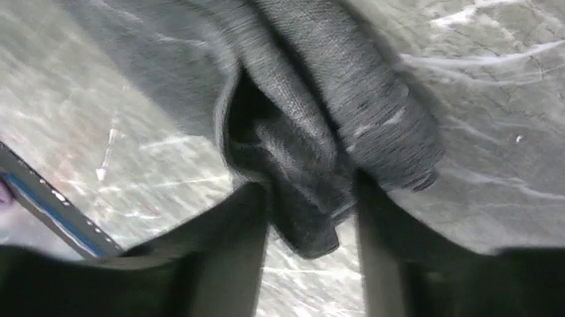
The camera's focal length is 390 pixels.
[request] What's the sideways correction so the jaws line up with the cloth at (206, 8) (millimeters)? A rough figure will do. Say it as you would aloud.
[reply] Left by thirty-one millimetres
[request] How far ahead of the fingertips, along the approach axis, is the cloth (millimeters)? A rough figure will do. Say it as you would aloud.
[reply] Twenty-three millimetres
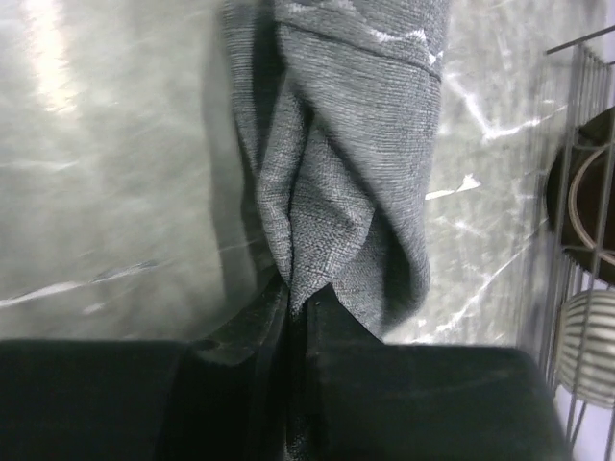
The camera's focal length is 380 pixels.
[request] What's the sideways correction so the jaws line up with the grey cloth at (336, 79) (millimeters)? A rough figure will do. Say it as you would aloud.
[reply] Right by twelve millimetres
[request] How far ahead of the fingertips, along the approach axis, is the grey cloth (millimeters)? A rough figure will do. Say it as you would aloud.
[reply] Twenty-four millimetres
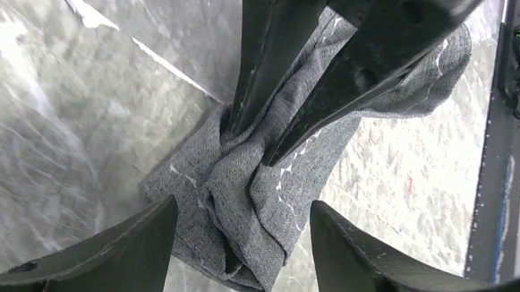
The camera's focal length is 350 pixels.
[request] How far ahead of the fingertips, along the approach axis, is the grey cloth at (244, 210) (millimeters)? A rough figure will do. Say it as you would aloud.
[reply] Ten millimetres
